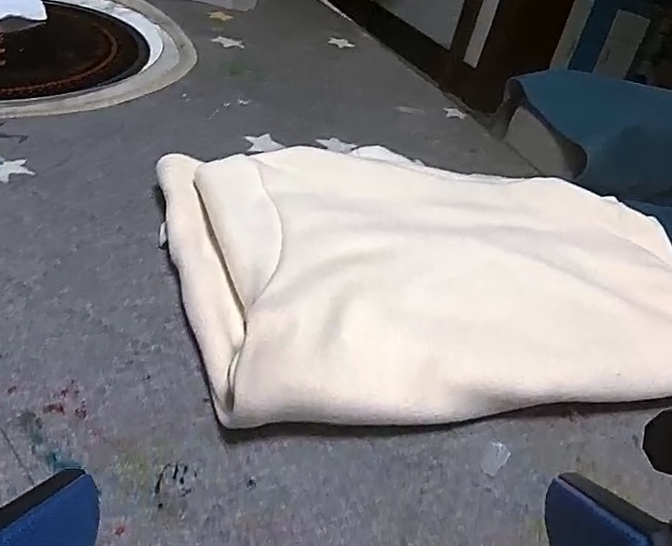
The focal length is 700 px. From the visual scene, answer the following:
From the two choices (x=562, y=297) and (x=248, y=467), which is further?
(x=562, y=297)

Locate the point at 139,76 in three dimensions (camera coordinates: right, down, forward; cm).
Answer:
(-12.7, -12.9, 43.3)

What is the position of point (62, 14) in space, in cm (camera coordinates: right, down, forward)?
(-22.1, -21.3, 51.4)

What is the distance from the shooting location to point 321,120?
0.44 meters

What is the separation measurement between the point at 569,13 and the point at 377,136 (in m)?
2.70

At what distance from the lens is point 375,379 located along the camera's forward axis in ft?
0.73

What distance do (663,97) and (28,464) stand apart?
4.848 feet

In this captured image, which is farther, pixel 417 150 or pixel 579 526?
pixel 417 150

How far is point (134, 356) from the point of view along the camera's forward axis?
23.0 cm

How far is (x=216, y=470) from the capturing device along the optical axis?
0.661ft

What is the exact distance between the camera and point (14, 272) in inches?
9.74

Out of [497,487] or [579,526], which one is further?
[497,487]

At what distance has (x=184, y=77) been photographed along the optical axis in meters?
0.44

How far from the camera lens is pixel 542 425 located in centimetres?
25.5

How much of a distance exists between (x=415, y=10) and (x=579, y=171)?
195.4 cm

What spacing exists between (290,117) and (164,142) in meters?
0.10

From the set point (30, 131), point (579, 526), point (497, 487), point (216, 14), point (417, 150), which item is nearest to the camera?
point (579, 526)

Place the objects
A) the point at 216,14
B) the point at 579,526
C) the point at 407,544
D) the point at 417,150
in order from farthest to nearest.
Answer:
1. the point at 216,14
2. the point at 417,150
3. the point at 407,544
4. the point at 579,526

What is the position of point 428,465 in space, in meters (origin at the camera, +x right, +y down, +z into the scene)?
(0.031, 0.063, 0.224)

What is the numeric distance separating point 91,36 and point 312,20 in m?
0.23

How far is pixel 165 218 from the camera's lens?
303 millimetres

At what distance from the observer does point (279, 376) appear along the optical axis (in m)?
0.20

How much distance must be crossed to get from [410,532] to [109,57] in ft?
1.28
